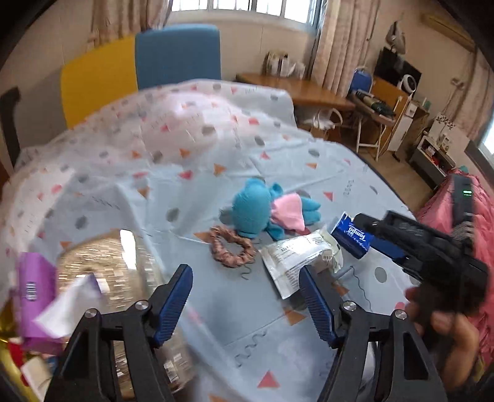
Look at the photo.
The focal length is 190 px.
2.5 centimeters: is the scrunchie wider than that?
Yes

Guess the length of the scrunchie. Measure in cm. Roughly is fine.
7

